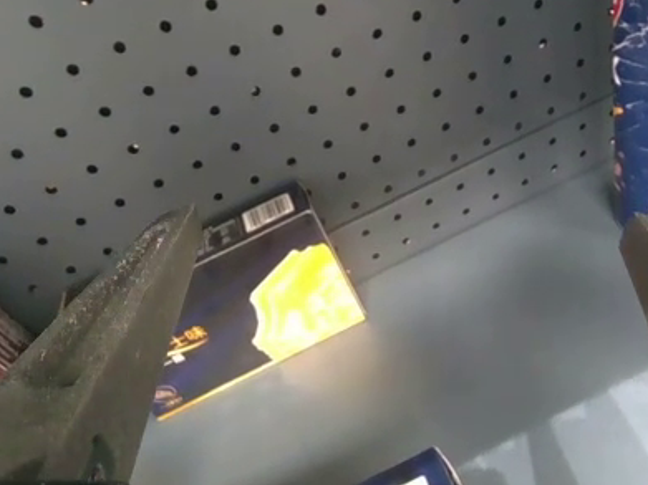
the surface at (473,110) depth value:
35.2cm
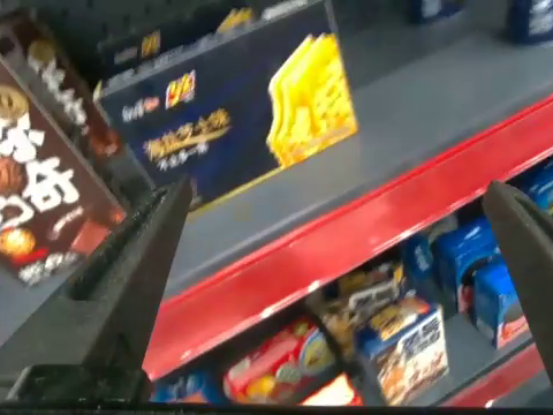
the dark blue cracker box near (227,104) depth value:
24.7cm
